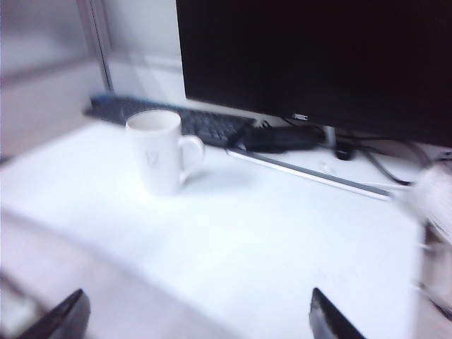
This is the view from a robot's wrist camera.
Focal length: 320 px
Operator: Which sits further from the lens, the cup or the black keyboard?
Robot: The black keyboard
Operator: The cup: how wide? Report lengths in centimetres.
Robot: About 10.2cm
